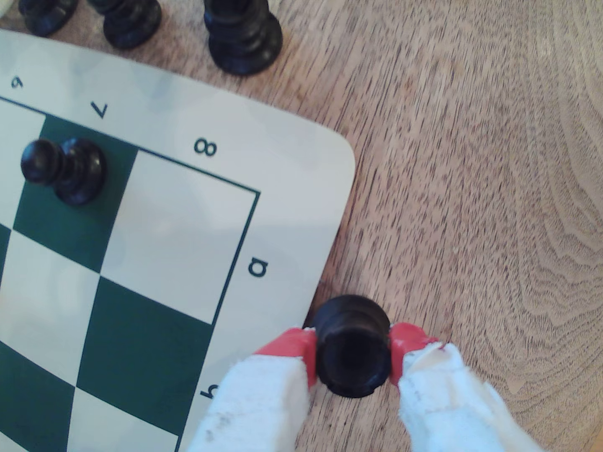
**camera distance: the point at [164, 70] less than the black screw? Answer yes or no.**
can't see any black screw

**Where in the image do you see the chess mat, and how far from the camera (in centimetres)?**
[302, 183], 13.2 cm

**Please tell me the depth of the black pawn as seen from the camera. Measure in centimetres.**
11.0

